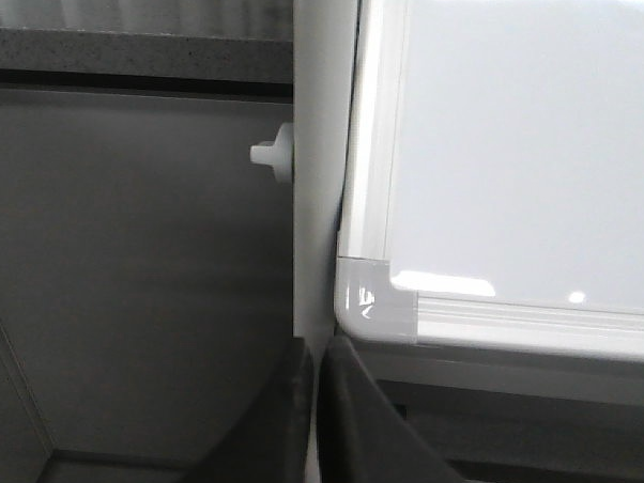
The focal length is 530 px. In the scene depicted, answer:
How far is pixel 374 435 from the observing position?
0.077m

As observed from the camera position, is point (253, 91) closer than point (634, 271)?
No

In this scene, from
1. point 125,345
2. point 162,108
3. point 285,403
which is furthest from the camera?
point 125,345

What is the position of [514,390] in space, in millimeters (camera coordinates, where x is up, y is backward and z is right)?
(-70, -254, 91)

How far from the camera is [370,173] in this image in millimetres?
205

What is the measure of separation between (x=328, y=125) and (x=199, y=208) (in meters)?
0.455

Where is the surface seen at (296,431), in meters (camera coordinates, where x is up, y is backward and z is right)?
(-0.028, -0.078, -0.004)

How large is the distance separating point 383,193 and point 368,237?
0.060 ft

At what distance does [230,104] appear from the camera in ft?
1.763

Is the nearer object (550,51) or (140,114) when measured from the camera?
(550,51)

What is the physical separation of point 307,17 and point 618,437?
0.888 feet

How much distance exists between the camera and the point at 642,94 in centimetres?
20.2

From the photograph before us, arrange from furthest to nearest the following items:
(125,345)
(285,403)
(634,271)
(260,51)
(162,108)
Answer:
(125,345)
(162,108)
(260,51)
(634,271)
(285,403)

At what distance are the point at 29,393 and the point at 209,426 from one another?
295 mm

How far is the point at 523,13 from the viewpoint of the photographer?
0.206 m

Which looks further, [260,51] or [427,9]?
[260,51]

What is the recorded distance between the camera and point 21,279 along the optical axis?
715 millimetres

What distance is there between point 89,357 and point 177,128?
43.0 cm

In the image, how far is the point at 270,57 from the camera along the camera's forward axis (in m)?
0.493

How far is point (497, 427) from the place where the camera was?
0.300 m

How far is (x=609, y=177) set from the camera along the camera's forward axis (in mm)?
203

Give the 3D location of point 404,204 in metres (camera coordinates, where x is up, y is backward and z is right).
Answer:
(0.015, -0.209, 0.033)

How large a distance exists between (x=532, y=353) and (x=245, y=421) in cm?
15.5
